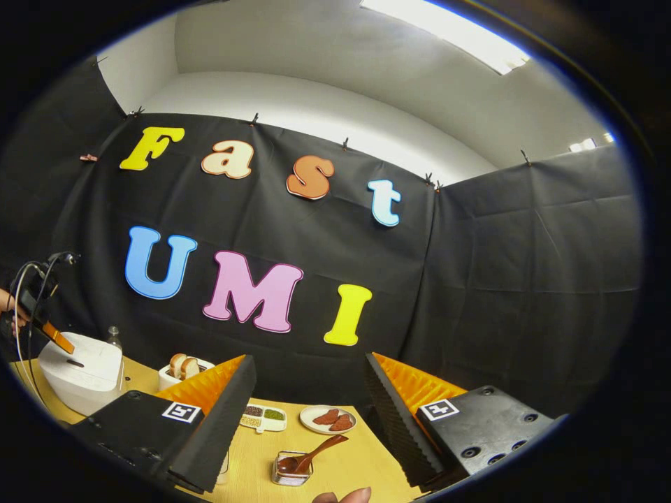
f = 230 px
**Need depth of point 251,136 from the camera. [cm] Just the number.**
91

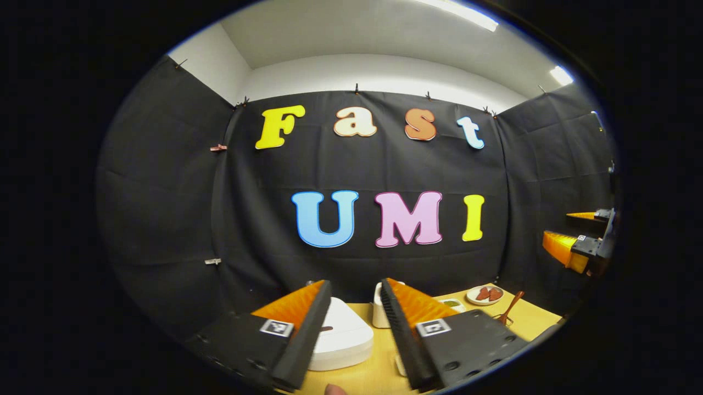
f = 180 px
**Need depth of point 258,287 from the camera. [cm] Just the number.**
81

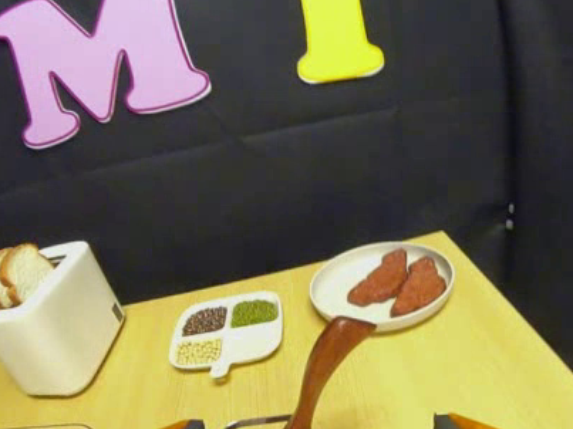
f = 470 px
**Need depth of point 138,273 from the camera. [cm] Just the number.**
83

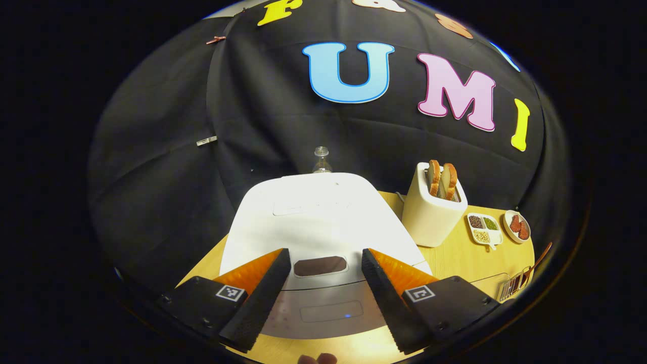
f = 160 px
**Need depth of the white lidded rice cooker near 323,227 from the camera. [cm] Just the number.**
20

